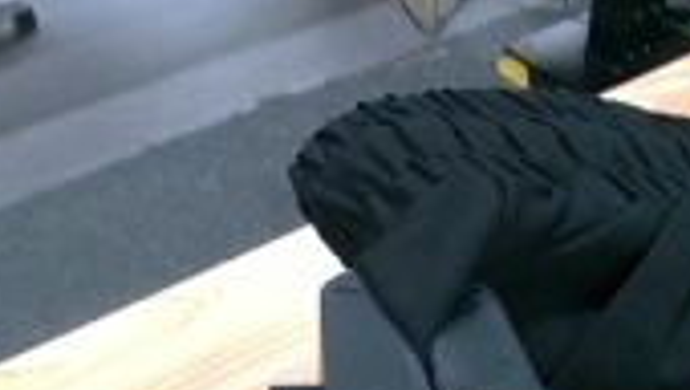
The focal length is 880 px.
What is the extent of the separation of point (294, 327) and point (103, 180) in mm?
1102

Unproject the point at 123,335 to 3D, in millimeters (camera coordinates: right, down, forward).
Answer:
(-104, 66, 404)

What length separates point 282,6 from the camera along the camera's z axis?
184.6 cm

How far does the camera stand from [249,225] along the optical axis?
1.334 metres

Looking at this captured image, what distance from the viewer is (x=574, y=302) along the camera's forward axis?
0.475 ft

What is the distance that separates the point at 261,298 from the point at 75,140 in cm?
119.6

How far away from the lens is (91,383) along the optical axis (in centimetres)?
38.2

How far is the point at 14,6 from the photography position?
1.782 m

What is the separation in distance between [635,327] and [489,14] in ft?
5.668

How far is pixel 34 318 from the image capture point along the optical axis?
3.955 feet

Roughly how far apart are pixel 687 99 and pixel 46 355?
38.2cm

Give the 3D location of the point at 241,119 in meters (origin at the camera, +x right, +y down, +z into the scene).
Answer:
(-0.181, -0.128, 1.546)

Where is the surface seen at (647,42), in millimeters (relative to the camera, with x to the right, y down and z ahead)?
(561, -279, 1698)

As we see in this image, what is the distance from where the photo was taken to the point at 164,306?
41.7 cm

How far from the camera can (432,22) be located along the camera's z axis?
1784 millimetres

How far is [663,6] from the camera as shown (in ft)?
5.492

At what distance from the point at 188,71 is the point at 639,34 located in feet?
2.739
